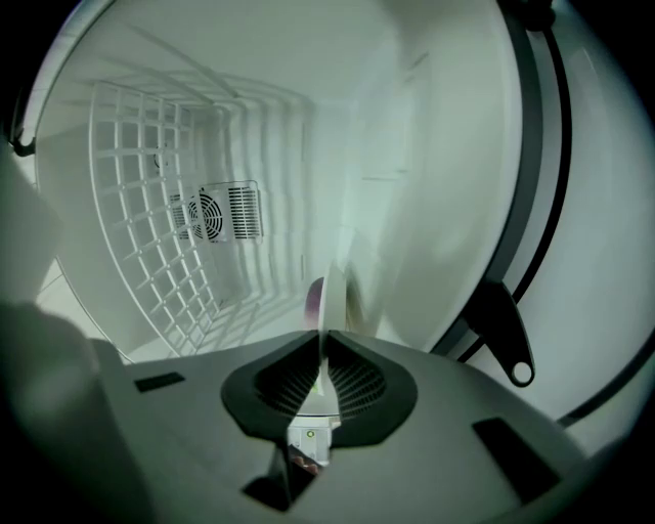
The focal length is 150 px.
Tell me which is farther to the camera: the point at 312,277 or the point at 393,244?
the point at 312,277

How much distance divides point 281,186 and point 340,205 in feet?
0.307

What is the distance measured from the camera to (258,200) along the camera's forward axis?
0.737 ft

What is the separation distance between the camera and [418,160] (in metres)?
0.072

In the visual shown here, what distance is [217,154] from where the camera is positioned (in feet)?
0.598

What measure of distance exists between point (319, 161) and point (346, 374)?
24.3 centimetres

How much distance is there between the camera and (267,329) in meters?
0.245

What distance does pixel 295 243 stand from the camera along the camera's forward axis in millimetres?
261

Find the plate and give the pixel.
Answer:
(330,296)

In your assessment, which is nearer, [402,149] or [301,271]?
[402,149]

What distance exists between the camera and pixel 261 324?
0.823 feet

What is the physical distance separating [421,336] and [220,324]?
30.5 centimetres

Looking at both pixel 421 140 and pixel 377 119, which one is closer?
pixel 421 140

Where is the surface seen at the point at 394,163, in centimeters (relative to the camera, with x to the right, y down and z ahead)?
(4.9, -6.9, 9.6)

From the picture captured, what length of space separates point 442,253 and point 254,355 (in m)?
0.104

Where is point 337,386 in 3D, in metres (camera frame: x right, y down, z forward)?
(0.008, 0.092, 0.093)

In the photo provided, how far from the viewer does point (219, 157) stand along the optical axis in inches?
7.30

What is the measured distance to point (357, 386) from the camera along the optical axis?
0.243ft
